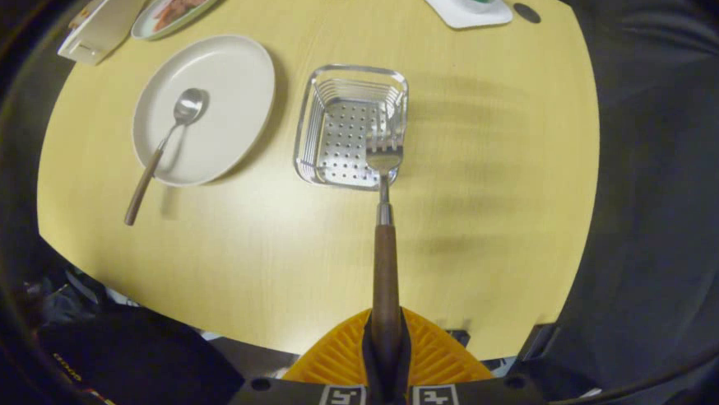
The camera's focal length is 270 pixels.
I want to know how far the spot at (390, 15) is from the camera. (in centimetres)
27.8 centimetres
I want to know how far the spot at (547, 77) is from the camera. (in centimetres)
28.1 centimetres
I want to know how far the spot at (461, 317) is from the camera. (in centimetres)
29.2 centimetres
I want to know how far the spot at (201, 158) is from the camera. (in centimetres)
27.9 centimetres
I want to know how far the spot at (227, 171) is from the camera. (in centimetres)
28.6 centimetres
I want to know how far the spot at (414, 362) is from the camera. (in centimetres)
8.4 centimetres
